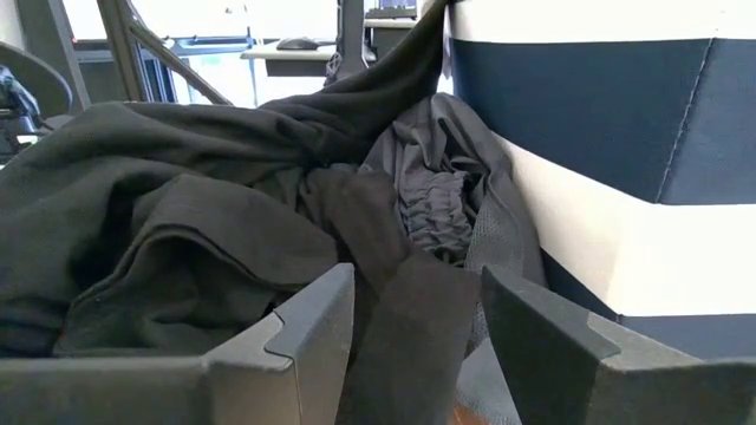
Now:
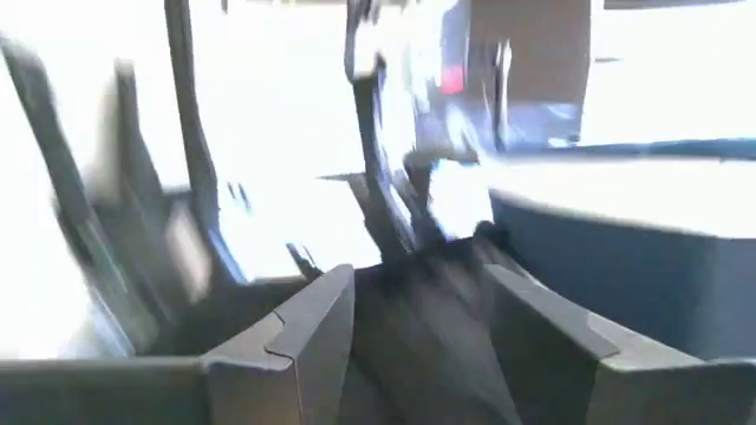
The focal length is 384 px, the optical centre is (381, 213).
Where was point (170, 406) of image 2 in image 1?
on the gripper
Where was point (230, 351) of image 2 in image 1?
on the gripper
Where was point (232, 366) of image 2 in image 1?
on the gripper
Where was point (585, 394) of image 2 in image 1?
on the gripper
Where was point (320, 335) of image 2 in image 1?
on the gripper
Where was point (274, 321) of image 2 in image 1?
on the gripper
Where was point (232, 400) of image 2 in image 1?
on the gripper
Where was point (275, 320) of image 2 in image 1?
on the gripper
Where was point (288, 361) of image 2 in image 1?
on the gripper
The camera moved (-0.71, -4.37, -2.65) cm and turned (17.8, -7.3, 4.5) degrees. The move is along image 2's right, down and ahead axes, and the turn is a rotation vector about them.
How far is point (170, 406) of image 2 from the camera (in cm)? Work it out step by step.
Same point in image 1: it moves with the camera, so can't triangulate
Estimated depth ≈ 3.6 cm
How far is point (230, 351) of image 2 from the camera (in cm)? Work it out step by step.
Same point in image 1: it moves with the camera, so can't triangulate
Estimated depth ≈ 6.0 cm
